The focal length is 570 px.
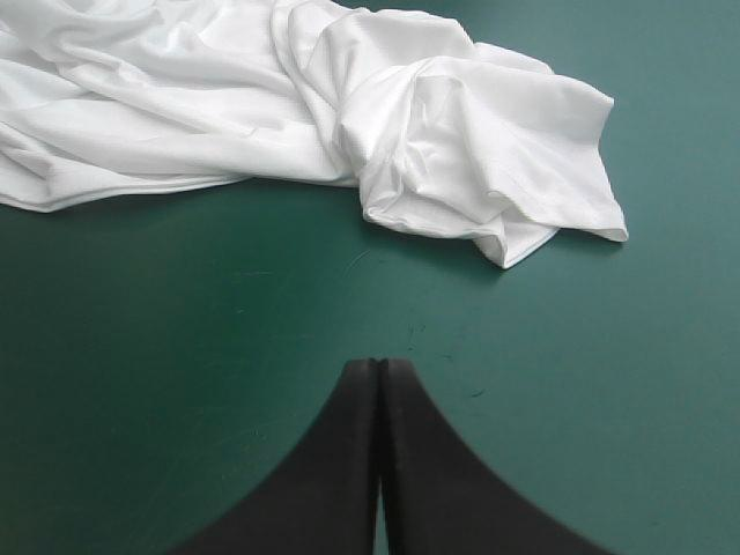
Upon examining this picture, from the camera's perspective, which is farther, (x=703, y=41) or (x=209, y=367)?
(x=703, y=41)

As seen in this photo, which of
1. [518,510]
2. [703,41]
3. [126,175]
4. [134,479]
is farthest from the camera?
[703,41]

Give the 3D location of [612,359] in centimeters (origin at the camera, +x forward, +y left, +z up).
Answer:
(29.7, -12.6, -5.6)

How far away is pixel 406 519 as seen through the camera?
0.216ft

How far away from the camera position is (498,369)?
0.946 ft

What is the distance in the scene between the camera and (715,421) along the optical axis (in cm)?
27.8

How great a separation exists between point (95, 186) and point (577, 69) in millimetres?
381

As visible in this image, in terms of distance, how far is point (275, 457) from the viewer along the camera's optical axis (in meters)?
0.252

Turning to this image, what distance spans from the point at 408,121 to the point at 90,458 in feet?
0.800

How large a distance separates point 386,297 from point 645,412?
13.9cm

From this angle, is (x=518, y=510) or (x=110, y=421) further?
(x=110, y=421)

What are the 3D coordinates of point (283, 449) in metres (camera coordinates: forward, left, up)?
(0.255, 0.038, -0.088)

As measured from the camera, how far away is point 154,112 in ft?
1.273

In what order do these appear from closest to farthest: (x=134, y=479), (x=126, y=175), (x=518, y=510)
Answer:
(x=518, y=510), (x=134, y=479), (x=126, y=175)

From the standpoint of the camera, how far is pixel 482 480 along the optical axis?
7.5 centimetres

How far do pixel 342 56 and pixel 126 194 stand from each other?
17.1 cm

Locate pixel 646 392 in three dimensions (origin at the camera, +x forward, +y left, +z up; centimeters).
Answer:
(28.6, -13.8, -7.0)

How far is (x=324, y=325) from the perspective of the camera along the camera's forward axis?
0.978 feet

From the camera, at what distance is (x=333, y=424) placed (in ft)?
0.297

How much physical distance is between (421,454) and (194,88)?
1.296 ft

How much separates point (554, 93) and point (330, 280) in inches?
8.11

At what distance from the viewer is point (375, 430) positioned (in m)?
0.096

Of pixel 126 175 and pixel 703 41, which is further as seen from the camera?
pixel 703 41
